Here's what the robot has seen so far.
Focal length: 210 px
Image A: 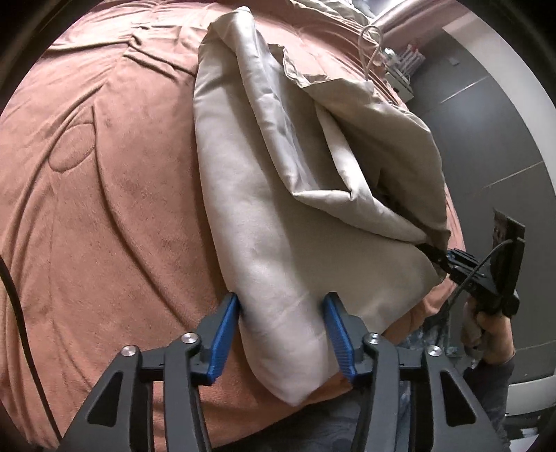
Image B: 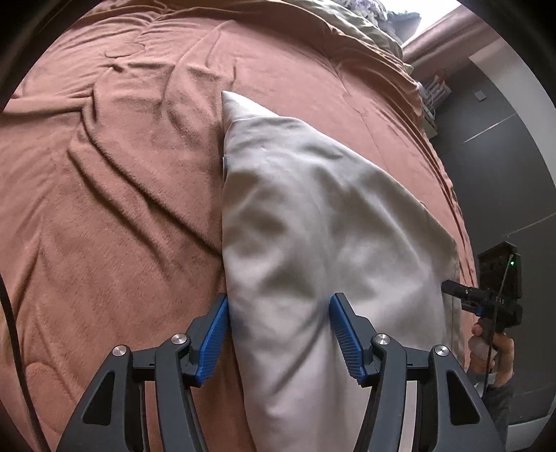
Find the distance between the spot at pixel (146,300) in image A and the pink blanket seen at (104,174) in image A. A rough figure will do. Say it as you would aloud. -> eleven centimetres
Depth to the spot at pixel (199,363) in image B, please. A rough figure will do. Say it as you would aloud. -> seven centimetres
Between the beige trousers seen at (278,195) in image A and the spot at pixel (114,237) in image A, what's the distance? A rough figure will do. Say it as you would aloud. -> twelve centimetres
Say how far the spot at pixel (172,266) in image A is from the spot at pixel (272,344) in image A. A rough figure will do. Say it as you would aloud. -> nine centimetres
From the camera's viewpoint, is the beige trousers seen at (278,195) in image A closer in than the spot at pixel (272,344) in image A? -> nope
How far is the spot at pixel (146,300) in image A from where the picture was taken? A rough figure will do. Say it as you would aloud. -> twelve centimetres
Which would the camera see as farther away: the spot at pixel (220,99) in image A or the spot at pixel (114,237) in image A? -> the spot at pixel (220,99) in image A
